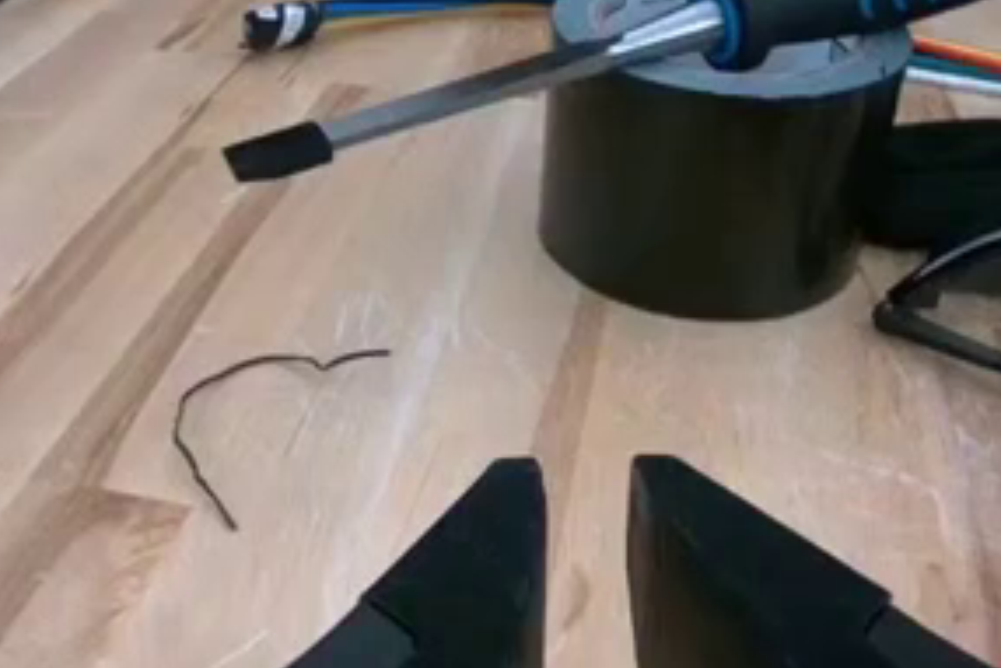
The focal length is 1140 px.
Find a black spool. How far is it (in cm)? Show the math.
Pixel: (712, 162)
Endpoints: (544, 174), (869, 174)
Size in the image = 869 - 544 = 325 px
Actual size ≈ 9.6 cm
Depth = focal length · actual size / size in the image = 1140 · 9.6 / 325 = 33.7 cm
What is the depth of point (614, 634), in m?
0.24
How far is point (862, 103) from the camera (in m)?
0.31
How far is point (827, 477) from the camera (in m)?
0.29
